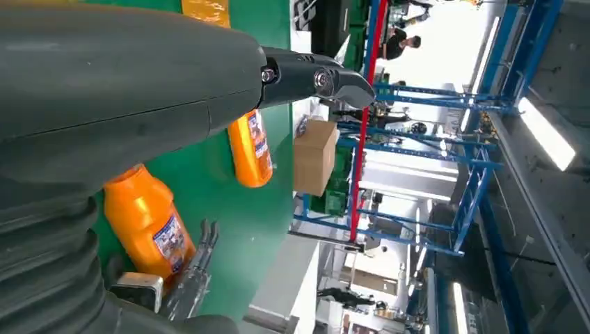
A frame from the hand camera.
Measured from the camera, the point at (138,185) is 33 cm away.
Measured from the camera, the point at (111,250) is 38 cm away.
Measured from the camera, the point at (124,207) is 33 cm away.
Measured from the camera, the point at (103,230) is 36 cm away.
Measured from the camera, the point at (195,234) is 58 cm away.
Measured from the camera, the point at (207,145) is 56 cm away.
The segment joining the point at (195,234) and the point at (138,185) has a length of 27 cm.
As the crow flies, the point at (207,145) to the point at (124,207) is 25 cm.
